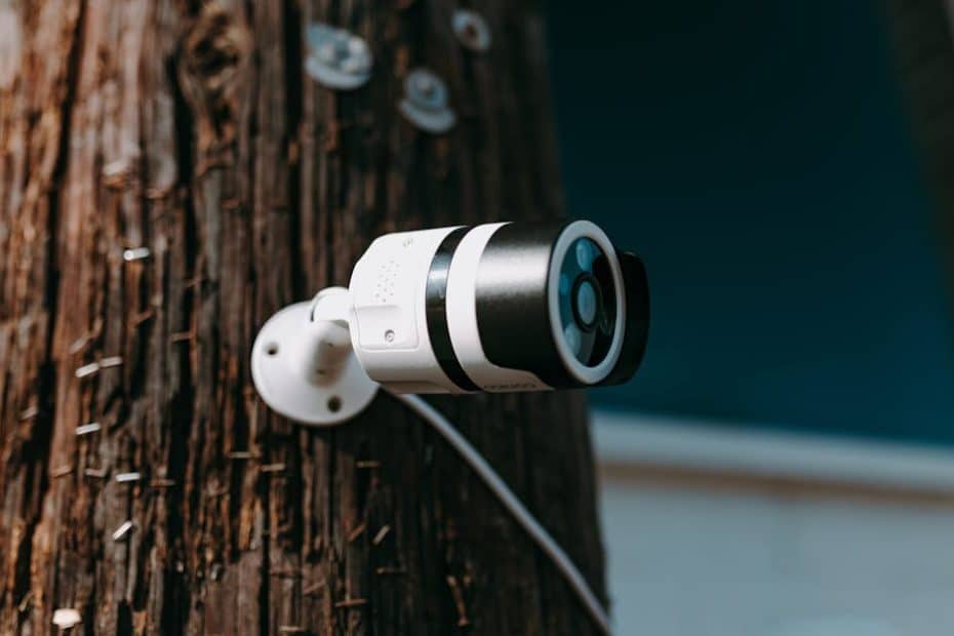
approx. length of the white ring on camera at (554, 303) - 0.06 meters.
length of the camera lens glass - 0.05 meters.
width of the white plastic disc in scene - 0.06 meters.
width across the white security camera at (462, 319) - 0.06 meters.
